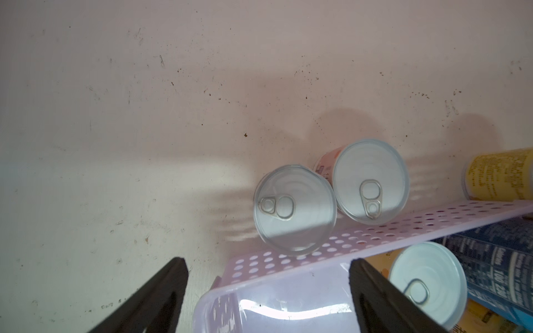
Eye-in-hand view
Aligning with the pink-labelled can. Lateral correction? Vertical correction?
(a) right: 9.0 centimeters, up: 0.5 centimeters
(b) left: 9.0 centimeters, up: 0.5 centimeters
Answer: a
